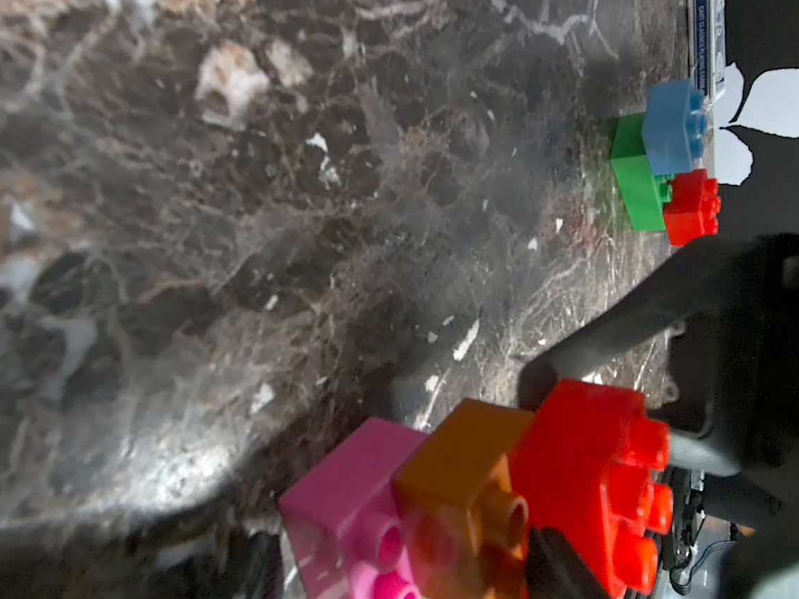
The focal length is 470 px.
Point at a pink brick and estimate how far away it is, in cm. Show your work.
Pixel: (338, 509)
Edge pixels: (288, 533), (402, 537)
Size in pixels = sqrt((402 - 288)^2 + (537 - 533)^2) = 114 px
Actual size: about 2.4 cm
Depth = focal length * actual size / size in pixels = 470 * 2.4 / 114 = 9.9 cm
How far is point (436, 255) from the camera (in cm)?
14.4
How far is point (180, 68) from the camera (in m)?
0.08
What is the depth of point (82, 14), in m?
0.07
